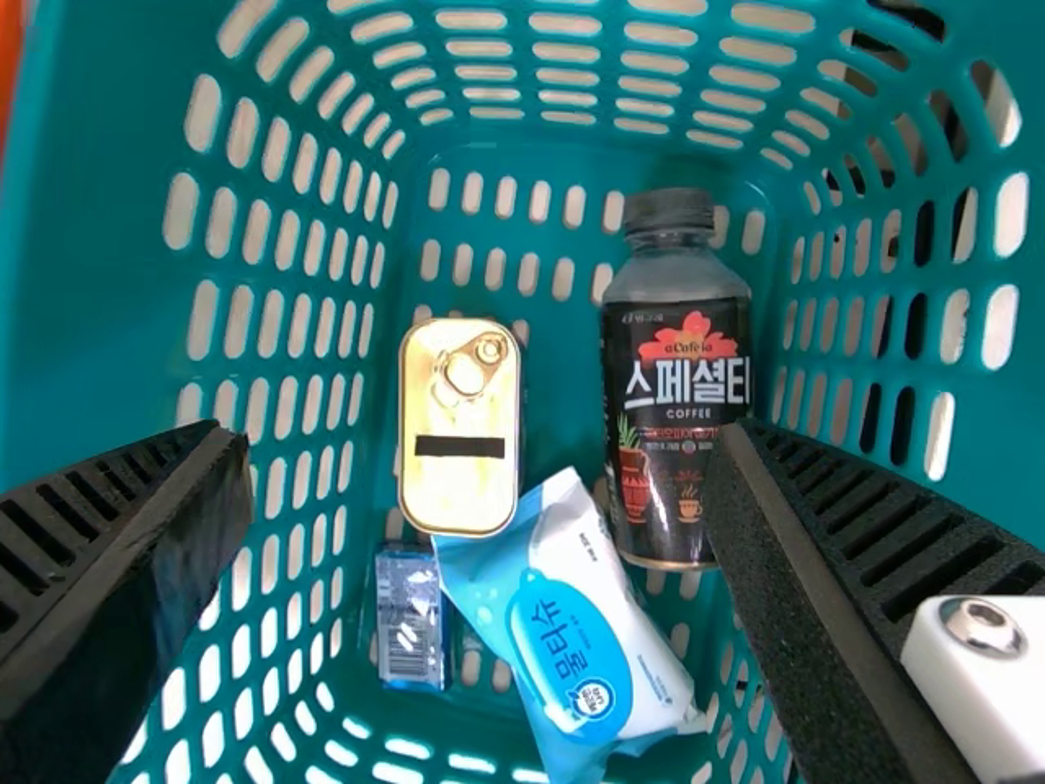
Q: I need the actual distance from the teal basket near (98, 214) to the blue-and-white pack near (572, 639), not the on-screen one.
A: roughly 0.242 m
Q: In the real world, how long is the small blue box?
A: roughly 0.078 m
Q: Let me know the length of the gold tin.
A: roughly 0.100 m
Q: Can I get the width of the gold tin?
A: roughly 0.056 m
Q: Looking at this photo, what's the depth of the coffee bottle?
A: roughly 0.265 m
